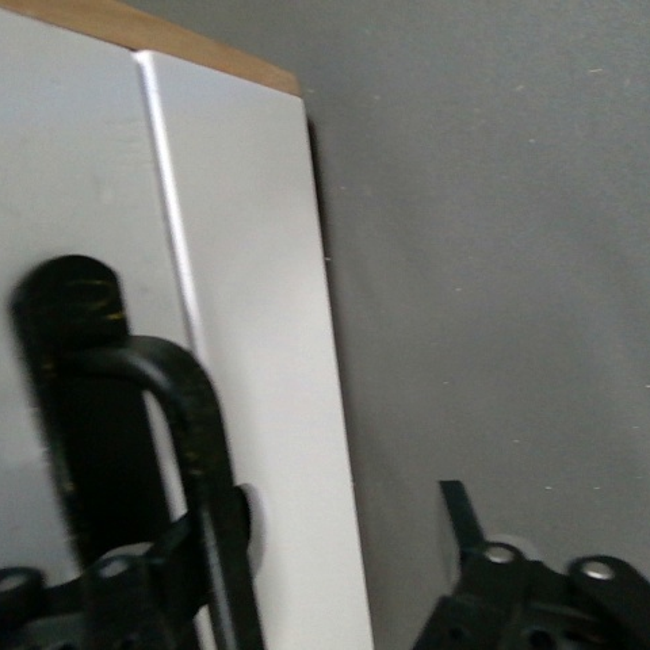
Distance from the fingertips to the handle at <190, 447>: 61 mm.
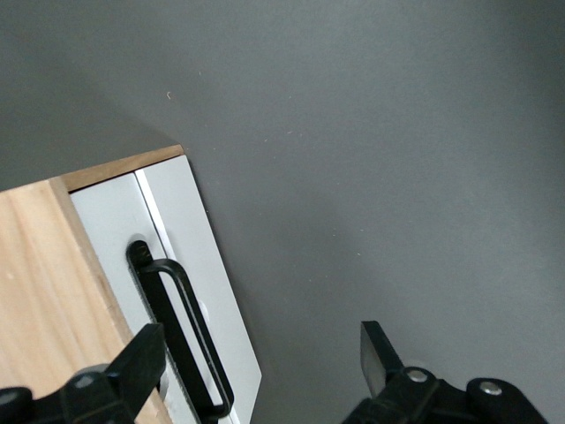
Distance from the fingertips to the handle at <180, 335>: 166 mm.
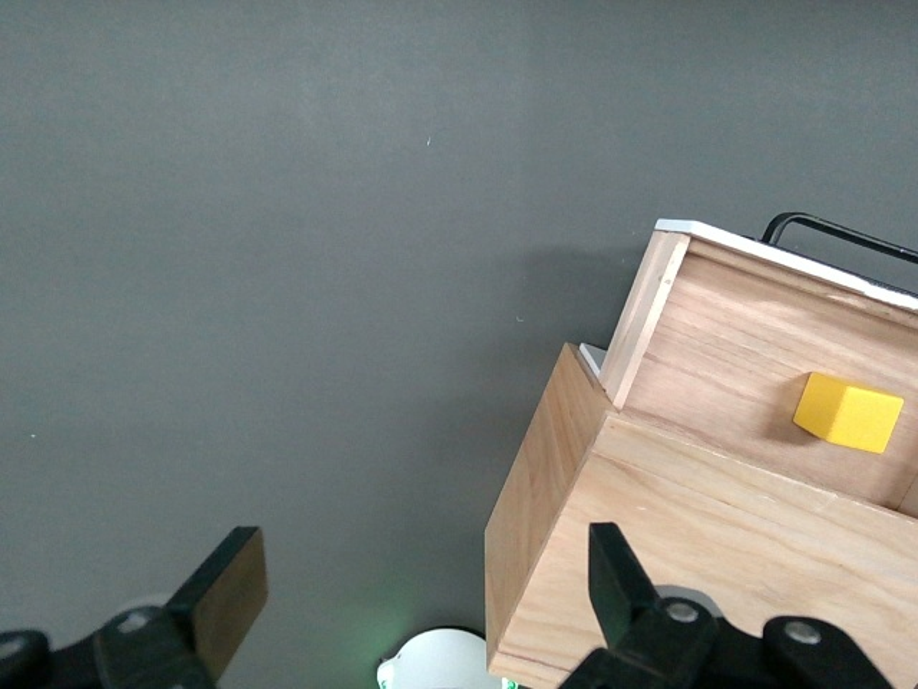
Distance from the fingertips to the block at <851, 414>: 429 mm.
